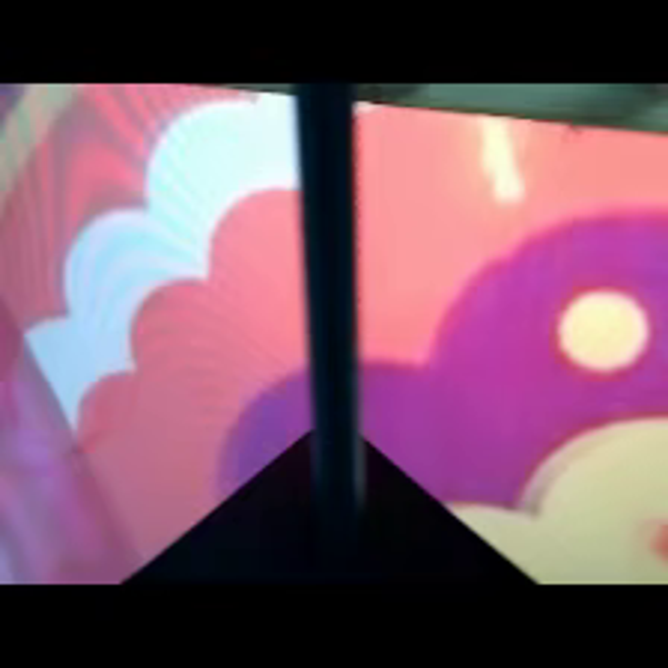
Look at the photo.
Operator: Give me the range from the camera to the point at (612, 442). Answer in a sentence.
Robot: The distance between the lens and the point at (612, 442) is 14.9 centimetres.
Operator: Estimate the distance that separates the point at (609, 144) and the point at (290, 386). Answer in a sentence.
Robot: The point at (290, 386) lies at a distance from the point at (609, 144) of about 8.6 centimetres.
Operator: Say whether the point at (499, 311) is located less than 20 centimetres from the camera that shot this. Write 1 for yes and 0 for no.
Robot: 1
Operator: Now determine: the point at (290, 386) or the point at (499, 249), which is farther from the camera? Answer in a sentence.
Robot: Comparing how far the point at (290, 386) and the point at (499, 249) are from the camera, the farther is the point at (290, 386).
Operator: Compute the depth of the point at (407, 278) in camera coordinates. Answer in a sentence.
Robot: The point at (407, 278) appears at a camera distance of 15.4 centimetres.
